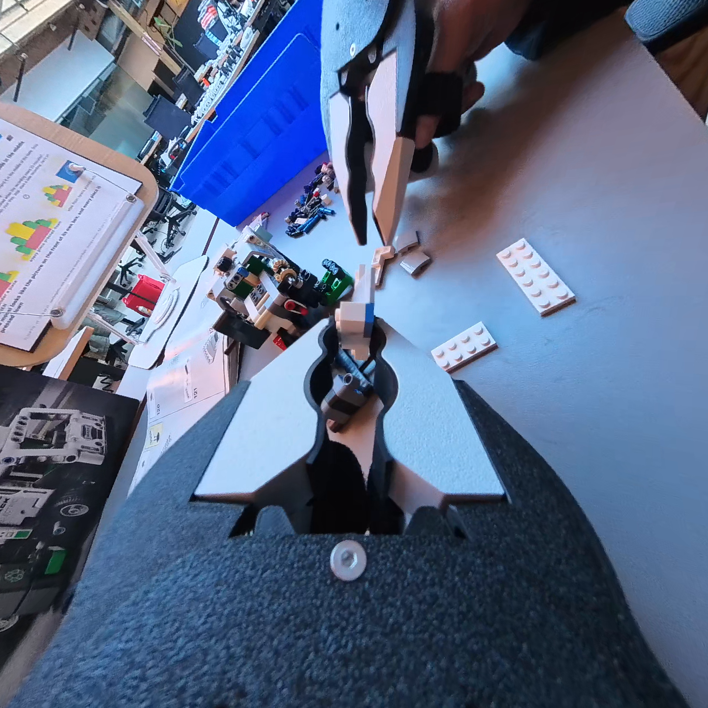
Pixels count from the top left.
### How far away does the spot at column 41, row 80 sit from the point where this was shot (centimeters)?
approx. 474.1 centimeters

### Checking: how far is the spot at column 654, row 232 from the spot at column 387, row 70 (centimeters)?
approx. 16.3 centimeters

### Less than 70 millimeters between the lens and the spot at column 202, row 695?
yes

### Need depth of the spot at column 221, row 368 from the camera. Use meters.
approx. 0.303 meters

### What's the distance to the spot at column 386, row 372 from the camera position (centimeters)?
approx. 10.1 centimeters

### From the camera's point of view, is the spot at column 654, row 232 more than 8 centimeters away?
yes

